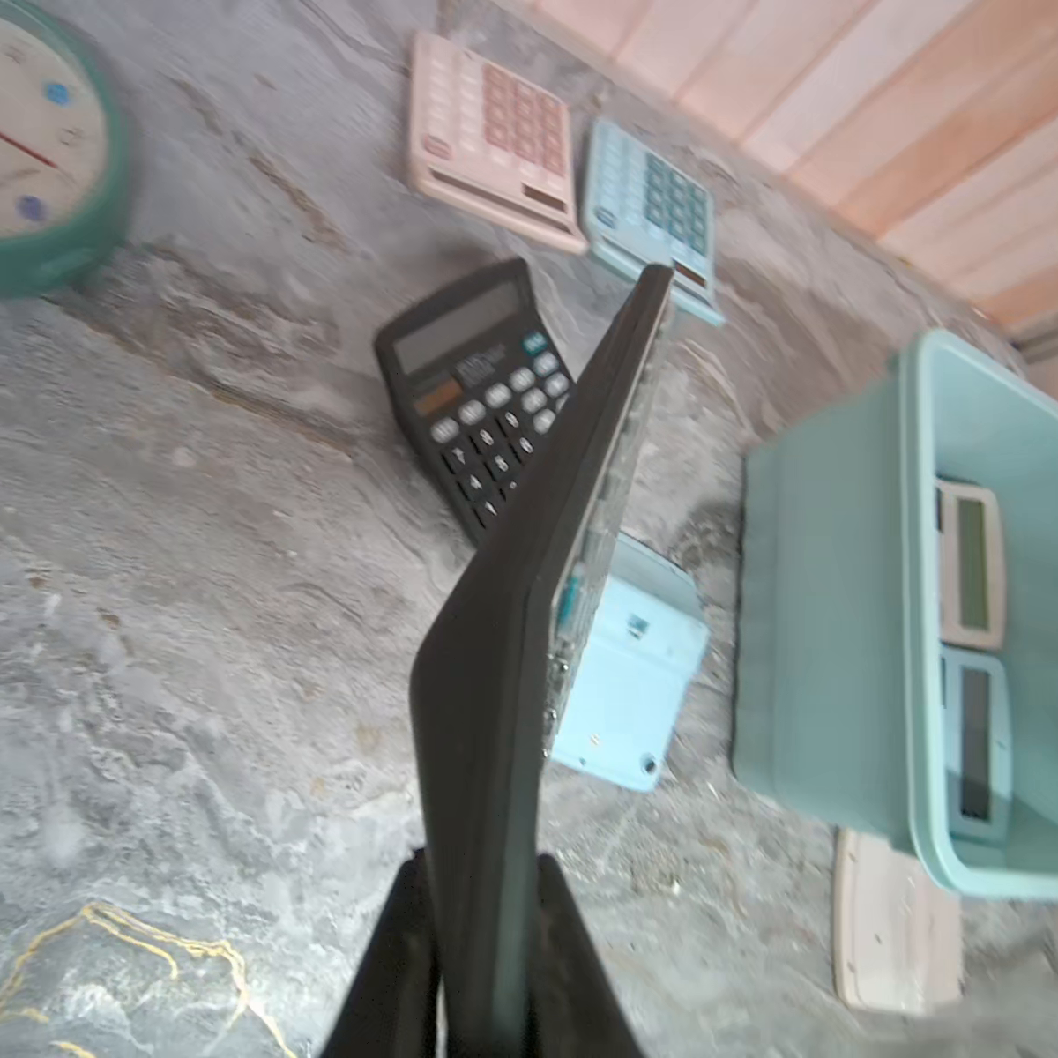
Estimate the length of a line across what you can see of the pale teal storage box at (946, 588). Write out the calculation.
Actual span ≈ 27.6 cm
Edge pixels: (935, 880), (957, 338)
Apparent span = √((957 − 935)² + (880 − 338)²) = 542 px
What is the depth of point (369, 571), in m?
0.333
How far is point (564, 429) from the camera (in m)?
0.110
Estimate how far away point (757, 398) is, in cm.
48.7
